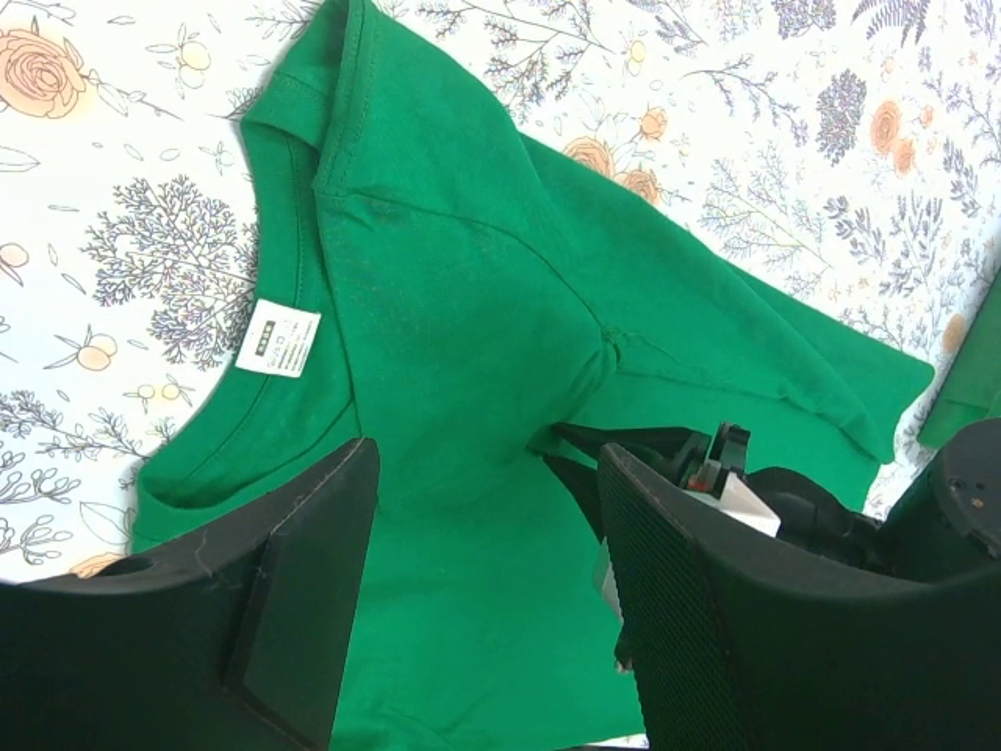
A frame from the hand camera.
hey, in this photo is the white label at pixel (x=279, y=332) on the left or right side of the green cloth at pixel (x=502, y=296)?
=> Left
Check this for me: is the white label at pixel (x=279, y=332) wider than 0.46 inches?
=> Yes
